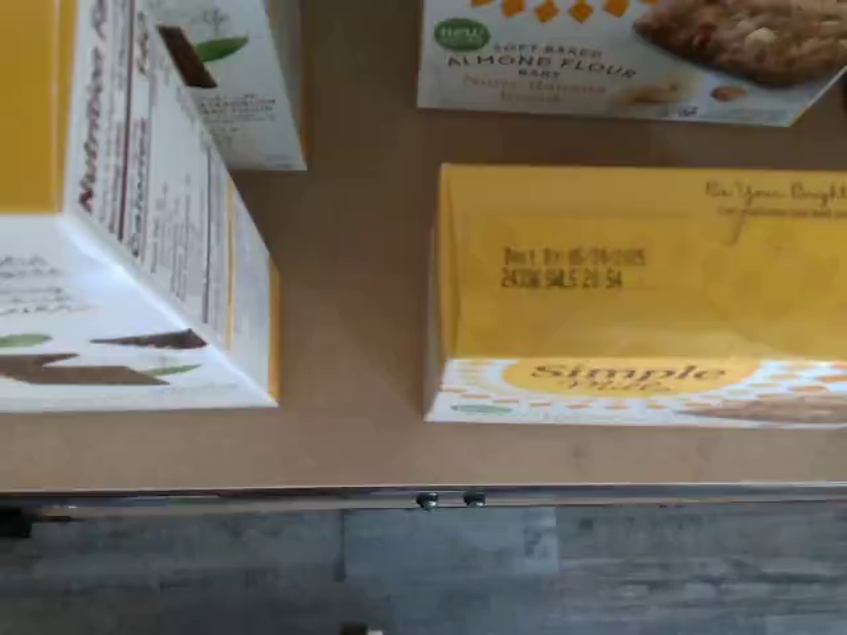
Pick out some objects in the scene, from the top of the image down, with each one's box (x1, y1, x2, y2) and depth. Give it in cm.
yellow and white box: [0, 0, 279, 411]; 13.5 cm
yellow and white box: [150, 0, 307, 171]; 23.8 cm
yellow and white box: [418, 0, 847, 126]; 28.8 cm
yellow and white box: [426, 165, 847, 427]; 17.5 cm

